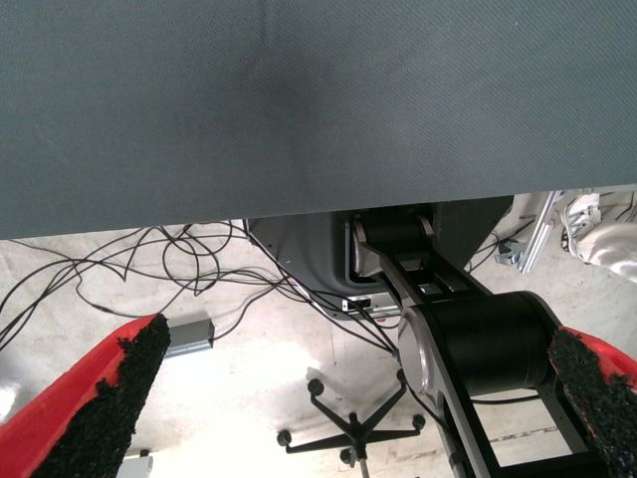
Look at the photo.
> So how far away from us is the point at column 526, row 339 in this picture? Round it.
0.45 m
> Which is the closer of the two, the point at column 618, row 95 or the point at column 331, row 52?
The point at column 331, row 52
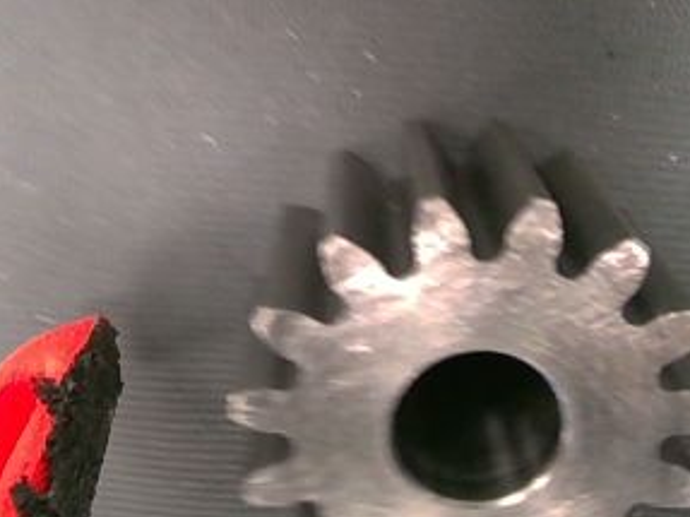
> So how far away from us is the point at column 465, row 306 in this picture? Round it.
0.08 m
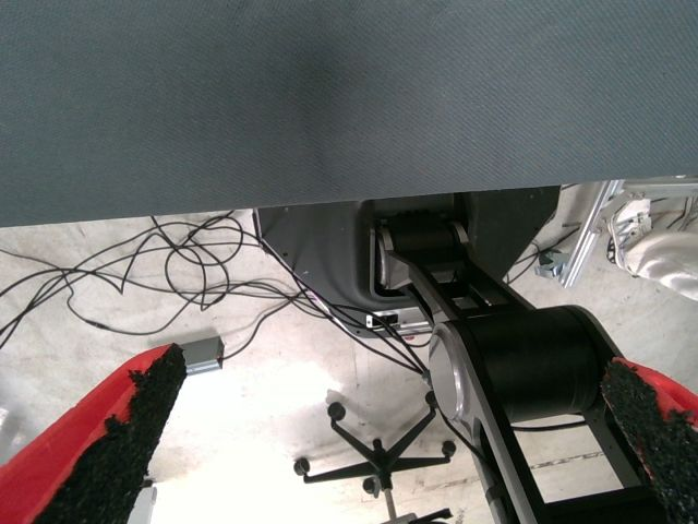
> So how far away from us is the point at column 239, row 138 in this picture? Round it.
0.12 m
